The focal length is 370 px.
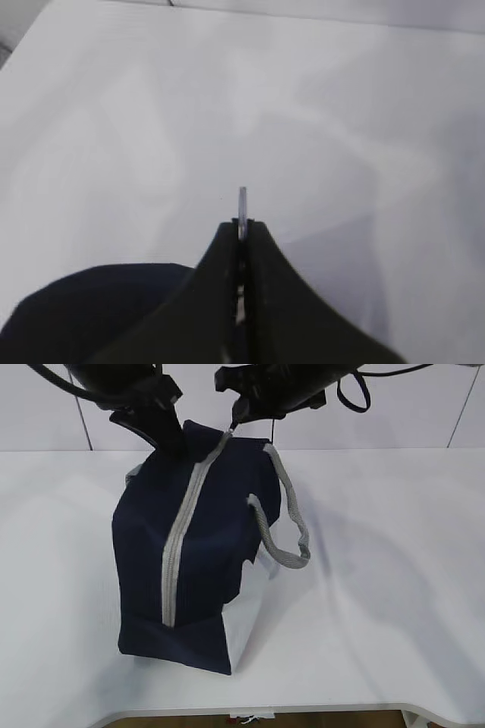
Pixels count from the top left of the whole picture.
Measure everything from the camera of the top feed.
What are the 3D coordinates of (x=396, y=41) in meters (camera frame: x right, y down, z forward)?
(0.155, -0.130, 0.383)

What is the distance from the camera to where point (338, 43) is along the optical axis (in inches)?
15.95

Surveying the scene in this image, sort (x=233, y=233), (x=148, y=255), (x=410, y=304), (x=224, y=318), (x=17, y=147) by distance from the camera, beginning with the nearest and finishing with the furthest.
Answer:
(x=224, y=318), (x=233, y=233), (x=410, y=304), (x=148, y=255), (x=17, y=147)

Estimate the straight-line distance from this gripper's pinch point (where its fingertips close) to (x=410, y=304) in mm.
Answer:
219

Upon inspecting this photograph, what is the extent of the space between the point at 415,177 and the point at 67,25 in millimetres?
547

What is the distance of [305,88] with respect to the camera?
0.394 metres

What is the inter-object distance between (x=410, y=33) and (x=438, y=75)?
0.060 metres

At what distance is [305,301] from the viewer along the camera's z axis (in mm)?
75

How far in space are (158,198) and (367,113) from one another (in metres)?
0.229

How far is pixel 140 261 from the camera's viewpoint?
37.2 cm

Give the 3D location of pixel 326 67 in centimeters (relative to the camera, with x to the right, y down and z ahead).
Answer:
(8.7, -10.7, 39.7)

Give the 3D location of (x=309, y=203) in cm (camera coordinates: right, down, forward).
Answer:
(6.0, 3.2, 33.9)

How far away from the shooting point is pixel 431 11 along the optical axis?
0.366 meters

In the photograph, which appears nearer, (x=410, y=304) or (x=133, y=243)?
(x=410, y=304)

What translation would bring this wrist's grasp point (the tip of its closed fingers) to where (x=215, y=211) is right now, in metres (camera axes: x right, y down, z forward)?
(-0.027, 0.018, 0.246)

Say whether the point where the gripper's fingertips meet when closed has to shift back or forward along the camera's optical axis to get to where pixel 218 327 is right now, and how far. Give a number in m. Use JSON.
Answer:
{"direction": "back", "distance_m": 0.055}

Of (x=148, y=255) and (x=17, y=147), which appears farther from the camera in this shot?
(x=17, y=147)

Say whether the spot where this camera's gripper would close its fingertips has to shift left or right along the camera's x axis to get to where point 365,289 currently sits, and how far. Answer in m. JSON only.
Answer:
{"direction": "right", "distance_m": 0.097}

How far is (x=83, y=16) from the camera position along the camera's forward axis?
0.578 m

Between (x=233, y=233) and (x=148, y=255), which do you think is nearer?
(x=233, y=233)

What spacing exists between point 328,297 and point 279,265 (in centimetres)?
23.6

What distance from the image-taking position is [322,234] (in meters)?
0.324

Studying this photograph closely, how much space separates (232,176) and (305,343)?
318 mm

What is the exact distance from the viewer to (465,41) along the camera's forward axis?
0.358 meters

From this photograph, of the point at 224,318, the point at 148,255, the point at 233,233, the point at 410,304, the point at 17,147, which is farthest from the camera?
the point at 17,147

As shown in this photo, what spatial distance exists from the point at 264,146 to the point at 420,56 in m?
0.175

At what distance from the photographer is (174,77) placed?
0.462 meters
